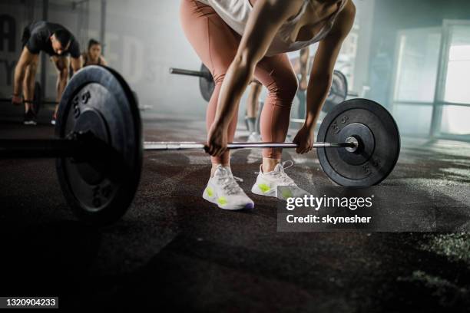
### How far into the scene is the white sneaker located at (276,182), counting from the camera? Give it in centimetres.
about 237.6 cm

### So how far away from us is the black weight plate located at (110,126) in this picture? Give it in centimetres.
about 175.6 cm

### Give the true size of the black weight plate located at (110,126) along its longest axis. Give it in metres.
about 0.513 m

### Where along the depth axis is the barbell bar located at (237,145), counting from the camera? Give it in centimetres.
about 199.8 cm

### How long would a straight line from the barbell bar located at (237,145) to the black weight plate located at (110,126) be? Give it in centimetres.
about 47.9 cm

